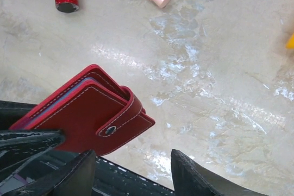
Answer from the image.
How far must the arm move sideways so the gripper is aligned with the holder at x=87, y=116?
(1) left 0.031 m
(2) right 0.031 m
1
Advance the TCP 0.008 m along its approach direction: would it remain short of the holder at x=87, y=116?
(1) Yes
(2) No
1
